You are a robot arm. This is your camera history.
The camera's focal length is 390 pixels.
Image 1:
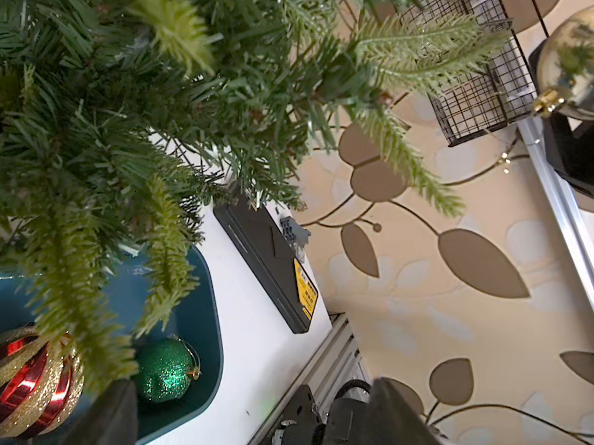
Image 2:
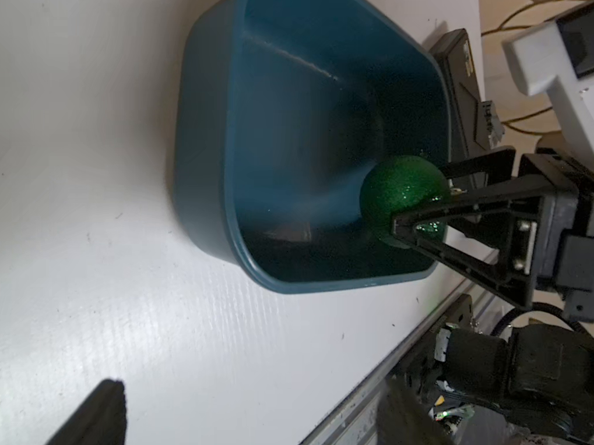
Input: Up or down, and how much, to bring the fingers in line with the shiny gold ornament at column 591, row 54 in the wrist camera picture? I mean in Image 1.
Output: Around 5.0 centimeters up, I think.
